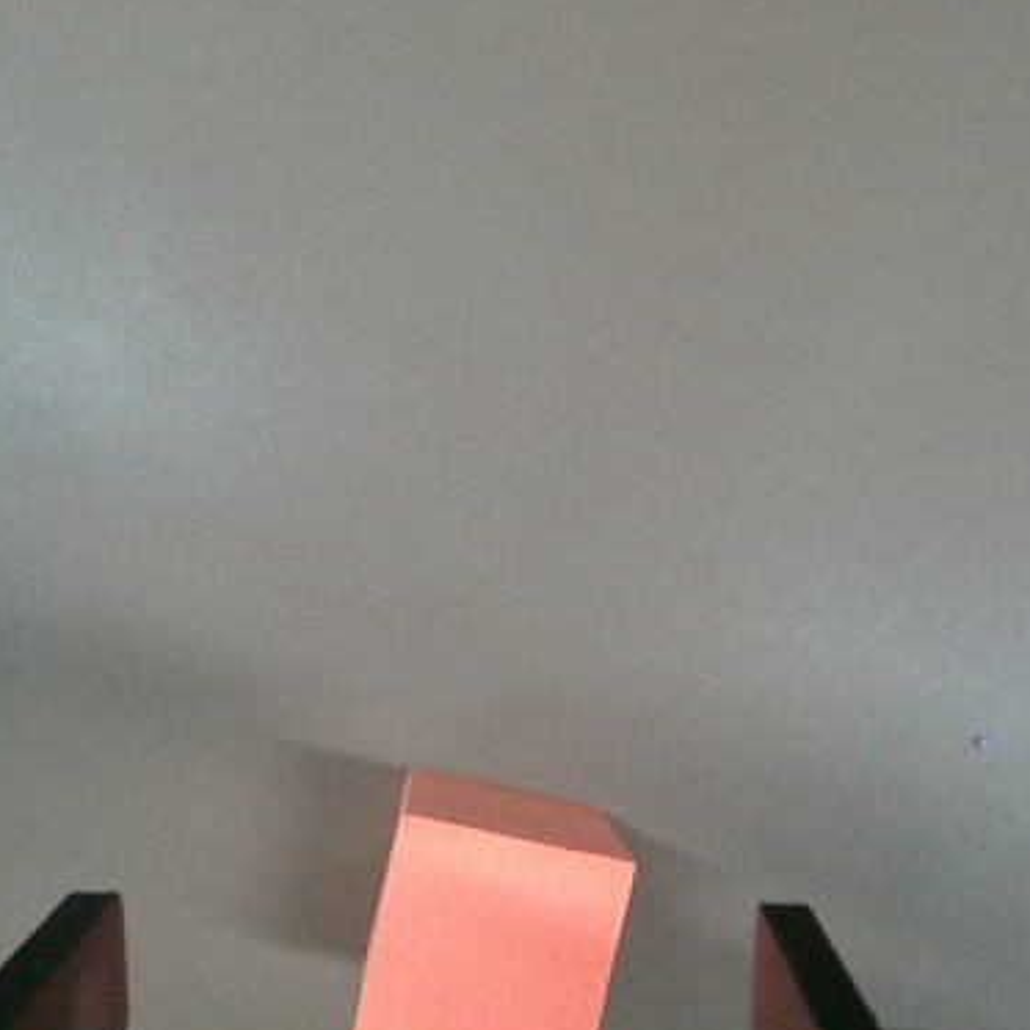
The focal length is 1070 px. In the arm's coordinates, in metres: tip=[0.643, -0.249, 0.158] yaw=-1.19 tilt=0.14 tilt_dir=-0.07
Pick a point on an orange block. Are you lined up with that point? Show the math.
Orange block: at (509, 885)
Going straight down, the gripper lands at: (443, 819)
Error right in the image ≈ 0.016 m
Error up in the image ≈ -0.016 m
Image right, in the arm's axes = (cos(yaw), sin(yaw)) = (cos(-1.19), sin(-1.19)) = (0.372, -0.928)
Image up, in the arm's axes = (-sin(yaw), cos(yaw)) = (0.928, 0.372)
Move = error right * image right + error up * image up = 0.016 * (0.372, -0.928) + (-0.016) * (0.928, 0.372) = (-0.009, -0.021) m
Target = tip + move = (0.643, -0.249) + (-0.009, -0.021) = (0.634, -0.270) m
Length of the move = sqrt((-0.009)^2 + (-0.021)^2) = 0.023 m
Lined up (within 0.02 m)? 0.023 >= 0.02, so no
